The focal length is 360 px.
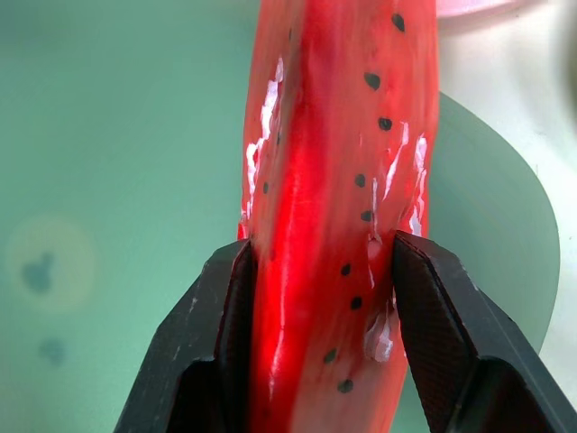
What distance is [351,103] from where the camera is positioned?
70 mm

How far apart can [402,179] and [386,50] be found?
0.029 m

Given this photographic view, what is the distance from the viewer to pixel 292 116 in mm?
68

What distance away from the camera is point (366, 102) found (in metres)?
0.073

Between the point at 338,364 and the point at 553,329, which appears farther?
the point at 553,329

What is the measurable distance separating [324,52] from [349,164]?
0.022m

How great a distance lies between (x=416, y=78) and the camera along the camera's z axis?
8.6 cm

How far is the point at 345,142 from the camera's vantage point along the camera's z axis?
7.0 cm

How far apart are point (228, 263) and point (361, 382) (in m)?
0.043

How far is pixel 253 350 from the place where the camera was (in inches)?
2.73

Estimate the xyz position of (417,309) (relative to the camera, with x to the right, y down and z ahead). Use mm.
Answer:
(29, 20, 76)

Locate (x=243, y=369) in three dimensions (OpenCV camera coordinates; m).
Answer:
(-0.008, 0.030, 0.069)

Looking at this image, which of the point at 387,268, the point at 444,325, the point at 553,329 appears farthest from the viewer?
the point at 553,329

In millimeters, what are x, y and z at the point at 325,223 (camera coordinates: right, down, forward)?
(8, 1, 67)

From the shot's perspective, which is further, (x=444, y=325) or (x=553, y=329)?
(x=553, y=329)

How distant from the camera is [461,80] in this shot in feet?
0.489

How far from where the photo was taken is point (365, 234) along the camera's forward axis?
0.076 meters

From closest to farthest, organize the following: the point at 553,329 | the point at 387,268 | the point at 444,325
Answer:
1. the point at 444,325
2. the point at 387,268
3. the point at 553,329

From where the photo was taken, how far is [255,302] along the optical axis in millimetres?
71

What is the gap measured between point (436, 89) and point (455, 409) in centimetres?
8.7
